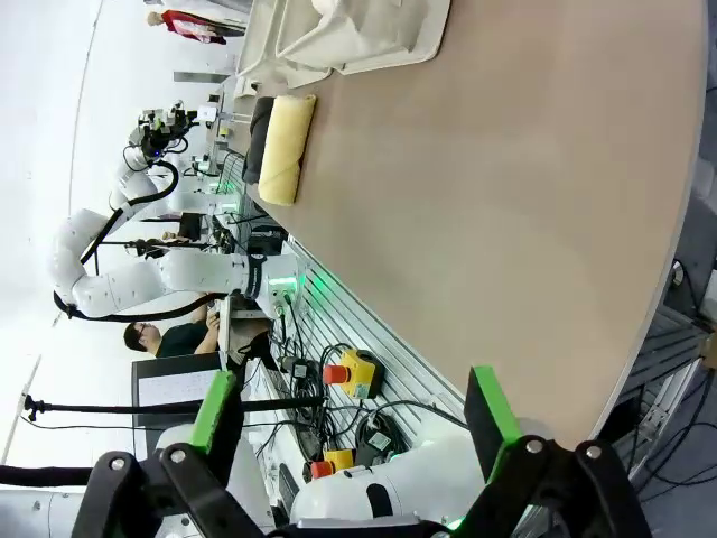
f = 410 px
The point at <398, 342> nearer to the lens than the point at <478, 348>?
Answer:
No
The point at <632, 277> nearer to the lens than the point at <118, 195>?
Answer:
Yes
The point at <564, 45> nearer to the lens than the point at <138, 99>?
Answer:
Yes
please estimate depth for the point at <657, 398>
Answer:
0.792 m
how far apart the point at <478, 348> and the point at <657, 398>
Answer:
0.819 m
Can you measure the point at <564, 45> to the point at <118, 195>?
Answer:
1.287 m
